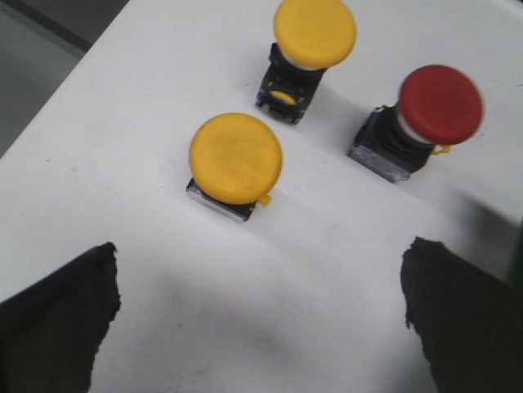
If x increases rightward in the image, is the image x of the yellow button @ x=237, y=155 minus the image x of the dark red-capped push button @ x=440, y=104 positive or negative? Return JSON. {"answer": "negative"}
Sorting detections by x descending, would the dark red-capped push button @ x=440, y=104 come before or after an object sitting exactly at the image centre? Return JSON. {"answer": "before"}
